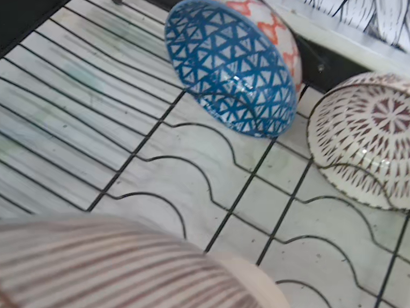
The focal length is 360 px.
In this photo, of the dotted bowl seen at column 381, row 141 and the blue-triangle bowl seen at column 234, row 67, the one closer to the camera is the dotted bowl.
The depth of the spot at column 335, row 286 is 0.25 m.
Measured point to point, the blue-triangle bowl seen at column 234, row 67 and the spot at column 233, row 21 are 0.04 m apart.
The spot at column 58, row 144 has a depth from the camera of 0.34 m.
